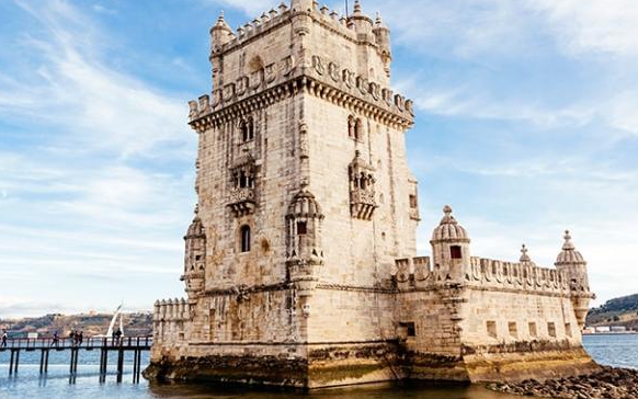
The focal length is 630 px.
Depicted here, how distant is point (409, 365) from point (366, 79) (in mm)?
16822

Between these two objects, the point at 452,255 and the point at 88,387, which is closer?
the point at 452,255

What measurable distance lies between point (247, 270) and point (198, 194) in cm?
664

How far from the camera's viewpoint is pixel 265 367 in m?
32.1

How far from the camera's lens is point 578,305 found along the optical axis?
44.0 metres

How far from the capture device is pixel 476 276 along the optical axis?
34.9 m

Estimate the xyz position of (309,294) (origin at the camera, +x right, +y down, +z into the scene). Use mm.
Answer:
(-475, 4589, 31152)

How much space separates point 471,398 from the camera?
2829 cm

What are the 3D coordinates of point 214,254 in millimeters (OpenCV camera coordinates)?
(-6085, 3179, 36687)

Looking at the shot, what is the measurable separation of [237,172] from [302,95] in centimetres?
600

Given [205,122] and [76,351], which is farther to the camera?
[76,351]

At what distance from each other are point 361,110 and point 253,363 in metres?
15.4

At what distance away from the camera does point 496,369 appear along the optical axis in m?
34.4

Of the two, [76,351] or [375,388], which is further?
[76,351]

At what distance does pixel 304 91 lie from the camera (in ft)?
110

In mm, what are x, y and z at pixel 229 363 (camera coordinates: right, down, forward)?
(-4760, 8651, 33925)

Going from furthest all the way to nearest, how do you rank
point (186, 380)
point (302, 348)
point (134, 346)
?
1. point (134, 346)
2. point (186, 380)
3. point (302, 348)

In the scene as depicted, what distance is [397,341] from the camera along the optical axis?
35.5 meters

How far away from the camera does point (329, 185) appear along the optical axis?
3403 centimetres

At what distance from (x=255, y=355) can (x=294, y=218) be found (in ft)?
24.1

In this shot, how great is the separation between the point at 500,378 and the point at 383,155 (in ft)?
45.6

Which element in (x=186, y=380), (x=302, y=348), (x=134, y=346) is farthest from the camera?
(x=134, y=346)

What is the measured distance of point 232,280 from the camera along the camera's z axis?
35.2 metres
